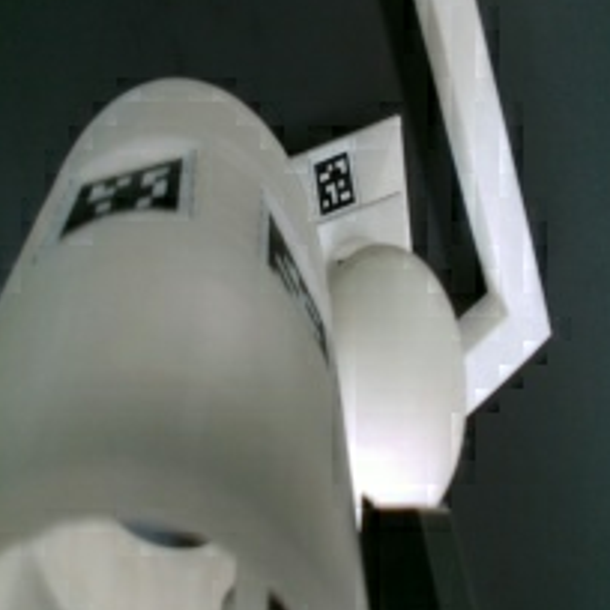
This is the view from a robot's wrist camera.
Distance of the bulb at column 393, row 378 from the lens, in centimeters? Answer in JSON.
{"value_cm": 16.8}
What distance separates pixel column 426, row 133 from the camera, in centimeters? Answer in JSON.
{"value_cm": 28.4}
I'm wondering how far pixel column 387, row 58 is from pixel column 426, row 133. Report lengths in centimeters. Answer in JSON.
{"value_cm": 3.5}
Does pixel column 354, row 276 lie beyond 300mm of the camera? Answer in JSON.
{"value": false}
